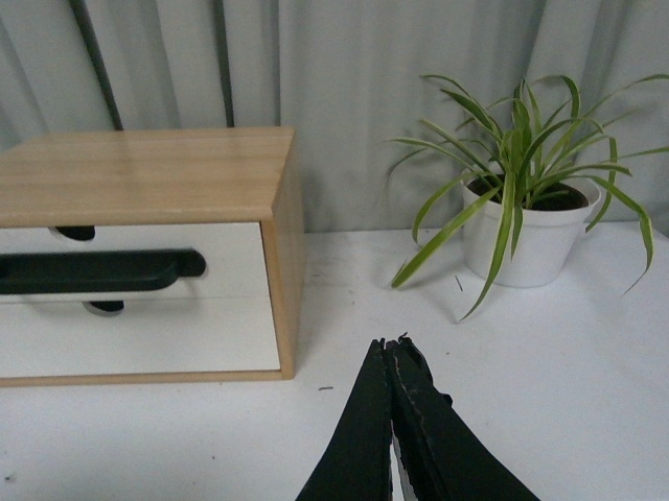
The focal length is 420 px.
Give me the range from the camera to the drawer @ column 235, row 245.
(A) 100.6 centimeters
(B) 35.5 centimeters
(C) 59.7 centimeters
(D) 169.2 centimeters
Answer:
(B) 35.5 centimeters
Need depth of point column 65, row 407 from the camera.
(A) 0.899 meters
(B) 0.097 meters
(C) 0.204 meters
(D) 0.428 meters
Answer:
(D) 0.428 meters
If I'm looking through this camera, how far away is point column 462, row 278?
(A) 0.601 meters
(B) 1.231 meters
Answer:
(A) 0.601 meters
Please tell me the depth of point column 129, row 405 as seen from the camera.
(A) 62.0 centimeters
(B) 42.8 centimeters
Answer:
(B) 42.8 centimeters
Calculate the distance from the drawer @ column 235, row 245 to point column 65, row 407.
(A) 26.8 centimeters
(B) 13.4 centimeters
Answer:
(A) 26.8 centimeters
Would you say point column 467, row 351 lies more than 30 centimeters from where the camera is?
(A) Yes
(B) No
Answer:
(A) Yes
